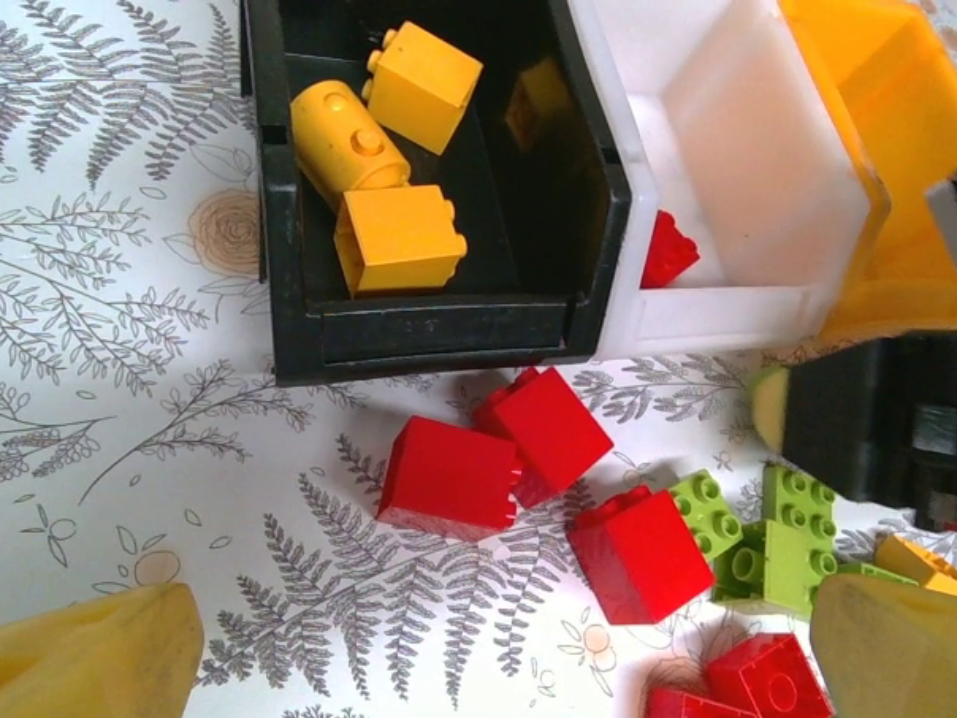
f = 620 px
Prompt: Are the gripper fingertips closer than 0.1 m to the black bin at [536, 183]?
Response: No

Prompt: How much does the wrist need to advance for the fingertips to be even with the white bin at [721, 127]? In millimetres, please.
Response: About 271 mm, forward only.

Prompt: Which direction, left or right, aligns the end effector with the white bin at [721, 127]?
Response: Right, as far as I can tell.

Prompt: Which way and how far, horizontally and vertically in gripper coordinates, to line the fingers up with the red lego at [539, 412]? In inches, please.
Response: The in-plane displacement from the gripper axis to the red lego at [539, 412] amounts to 0.6 in to the right and 1.4 in down.

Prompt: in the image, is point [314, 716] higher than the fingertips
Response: No.

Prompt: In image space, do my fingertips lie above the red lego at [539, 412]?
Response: No.

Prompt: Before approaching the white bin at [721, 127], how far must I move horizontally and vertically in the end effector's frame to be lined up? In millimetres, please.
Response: To center the white bin at [721, 127] on the tool axis, the gripper moves 114 mm to the right and 52 mm up.

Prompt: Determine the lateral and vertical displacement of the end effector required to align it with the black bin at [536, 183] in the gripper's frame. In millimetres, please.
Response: It's 15 mm to the right and 35 mm up.

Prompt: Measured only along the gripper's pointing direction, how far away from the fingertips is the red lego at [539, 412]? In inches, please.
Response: About 5.0 in.

